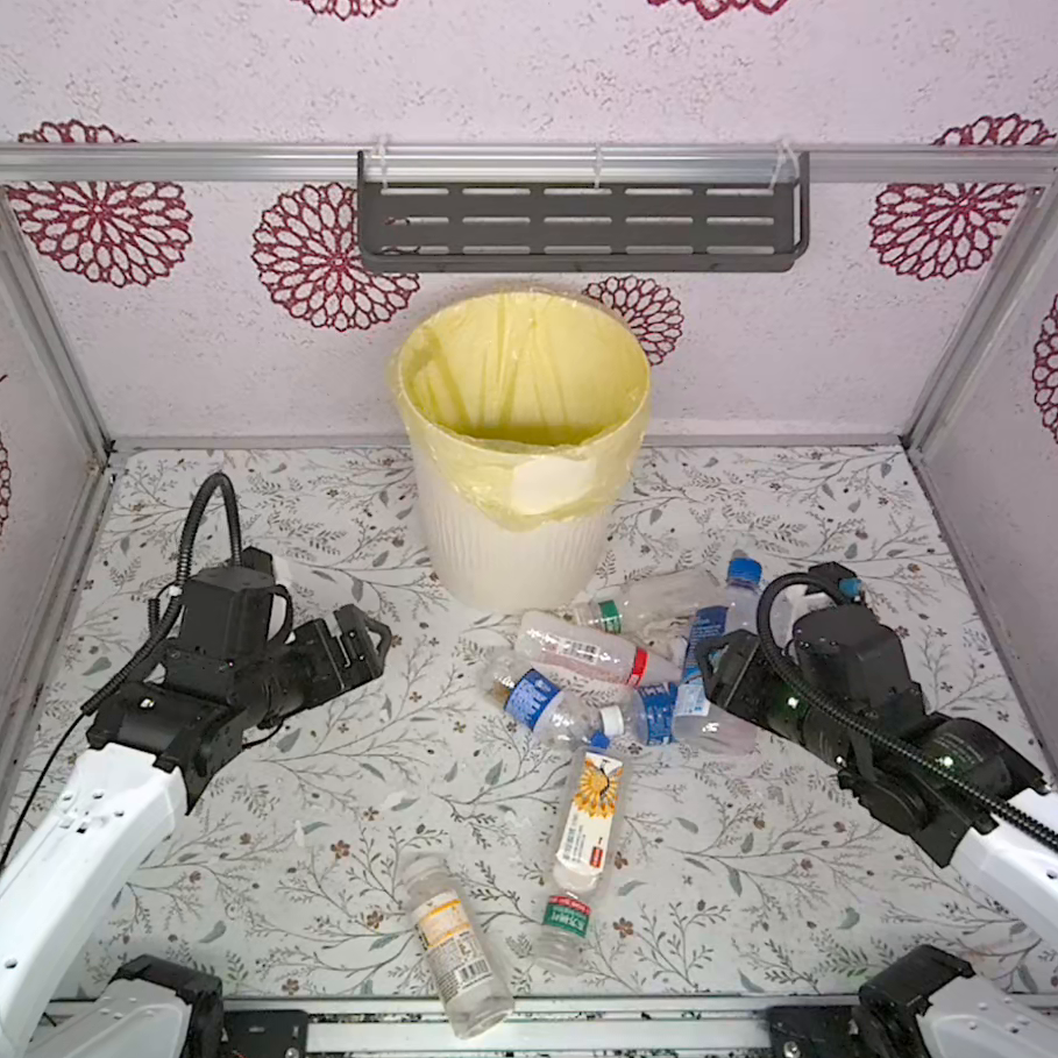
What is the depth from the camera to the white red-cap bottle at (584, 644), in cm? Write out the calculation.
Edge pixels: (518, 626), (651, 663)
Physical size ≈ 15.4 cm
Apparent size = √((651 − 518)² + (663 − 626)²) = 138 px
Focal length ≈ 870 px
Depth = focal length × physical size / apparent size = 870 × 15.4 / 138 = 97.1 cm
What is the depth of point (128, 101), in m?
0.905
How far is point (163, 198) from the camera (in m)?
0.992
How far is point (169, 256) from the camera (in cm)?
105.1
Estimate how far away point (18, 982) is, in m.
0.428
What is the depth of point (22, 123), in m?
0.925
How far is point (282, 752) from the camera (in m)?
0.942
